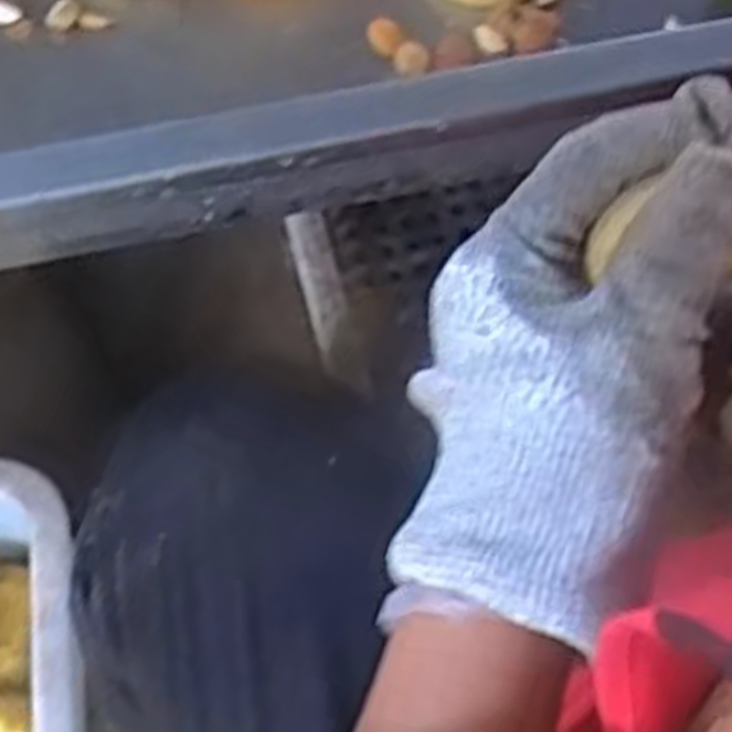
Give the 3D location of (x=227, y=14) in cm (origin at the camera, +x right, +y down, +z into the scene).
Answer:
(-5.9, -15.1, 50.0)

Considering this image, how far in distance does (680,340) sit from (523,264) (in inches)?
1.61

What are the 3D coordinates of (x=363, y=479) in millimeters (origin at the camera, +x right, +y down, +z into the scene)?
(-1, 39, 412)

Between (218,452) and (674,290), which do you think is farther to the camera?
(218,452)

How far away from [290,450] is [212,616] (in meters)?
0.062

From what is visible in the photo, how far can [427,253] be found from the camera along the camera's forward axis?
34.82 inches

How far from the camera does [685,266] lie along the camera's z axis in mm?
270

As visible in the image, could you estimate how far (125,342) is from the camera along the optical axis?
34.37 inches

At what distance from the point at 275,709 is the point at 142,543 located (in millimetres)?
82

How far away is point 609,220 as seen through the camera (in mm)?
289

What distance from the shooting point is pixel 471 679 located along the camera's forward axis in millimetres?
269

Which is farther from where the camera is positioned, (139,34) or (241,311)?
(241,311)

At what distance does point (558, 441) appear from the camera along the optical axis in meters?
0.274

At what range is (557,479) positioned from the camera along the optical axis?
0.275m

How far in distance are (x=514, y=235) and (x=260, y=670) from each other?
186mm

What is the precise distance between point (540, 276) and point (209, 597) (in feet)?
0.628

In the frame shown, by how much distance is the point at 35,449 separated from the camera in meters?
0.903

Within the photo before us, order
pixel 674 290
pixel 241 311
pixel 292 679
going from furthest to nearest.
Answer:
pixel 241 311
pixel 292 679
pixel 674 290

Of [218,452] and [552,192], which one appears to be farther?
[218,452]

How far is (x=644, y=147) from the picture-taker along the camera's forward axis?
0.291m

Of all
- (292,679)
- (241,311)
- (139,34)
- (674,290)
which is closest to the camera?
(674,290)

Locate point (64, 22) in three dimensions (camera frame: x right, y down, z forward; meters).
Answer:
(-0.126, -0.144, 0.490)

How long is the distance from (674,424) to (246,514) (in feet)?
0.596
